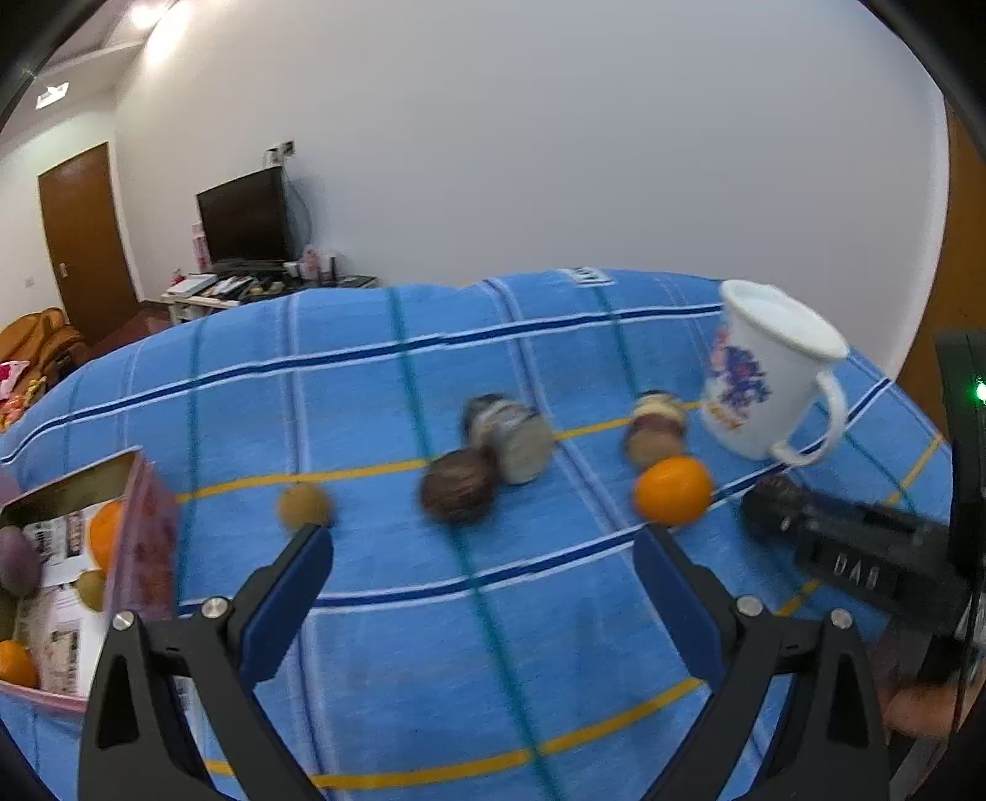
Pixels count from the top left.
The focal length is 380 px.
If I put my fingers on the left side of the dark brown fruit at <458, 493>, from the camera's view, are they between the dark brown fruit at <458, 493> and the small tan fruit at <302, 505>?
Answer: Yes
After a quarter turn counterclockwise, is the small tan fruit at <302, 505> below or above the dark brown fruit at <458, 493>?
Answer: Below
